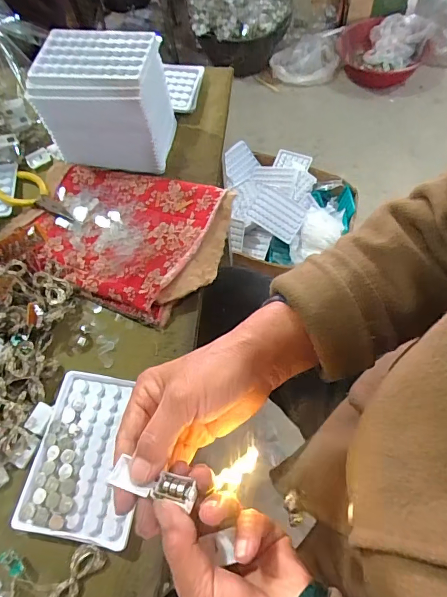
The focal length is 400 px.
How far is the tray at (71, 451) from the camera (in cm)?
34.1
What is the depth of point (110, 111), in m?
0.421
